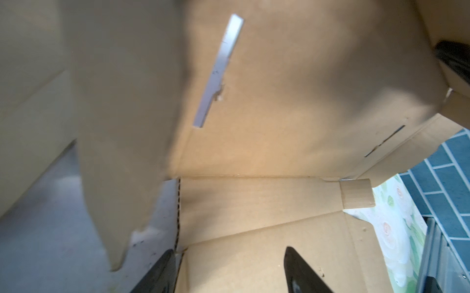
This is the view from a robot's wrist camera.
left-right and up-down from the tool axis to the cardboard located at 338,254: 16.2 centimetres right, 13.3 centimetres down.
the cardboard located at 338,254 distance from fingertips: 22.9 centimetres.
